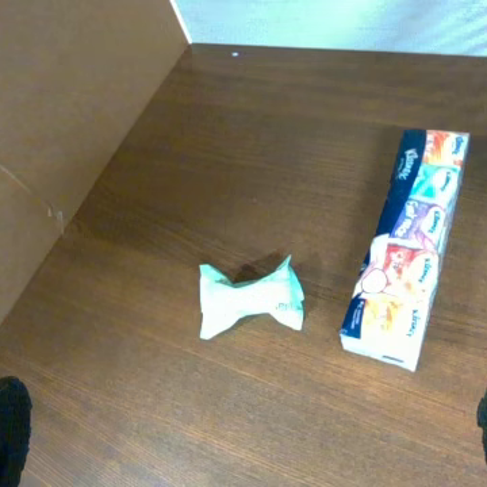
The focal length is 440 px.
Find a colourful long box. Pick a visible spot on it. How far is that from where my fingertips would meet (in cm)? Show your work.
Where the fingertips would meet: at (264, 400), depth ≈ 9.5 cm
Colourful long box: at (383, 329), depth ≈ 40.6 cm
Ahead = object depth − fingertip depth = 40.6 − 9.5 = 31.1 cm
Right of the fingertips ≈ 10.6 cm
Down from the fingertips ≈ 4.4 cm
Straight-line distance = √(ahead² + right² + down²) = √(31.1² + 10.6² + 4.4²) = 33.2 cm
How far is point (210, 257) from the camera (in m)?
0.565
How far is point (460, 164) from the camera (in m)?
0.473
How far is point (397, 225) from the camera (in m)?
0.453
